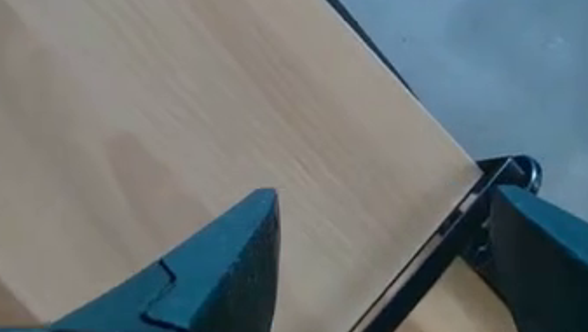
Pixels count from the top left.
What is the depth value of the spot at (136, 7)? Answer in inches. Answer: 10.5 inches
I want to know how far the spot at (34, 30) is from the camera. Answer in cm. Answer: 25.8 centimetres
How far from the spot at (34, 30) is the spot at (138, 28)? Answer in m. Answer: 0.045 metres
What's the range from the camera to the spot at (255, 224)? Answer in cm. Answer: 8.8 centimetres
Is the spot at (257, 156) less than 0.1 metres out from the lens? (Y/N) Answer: N
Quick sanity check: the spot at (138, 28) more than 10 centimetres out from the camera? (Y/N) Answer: Y
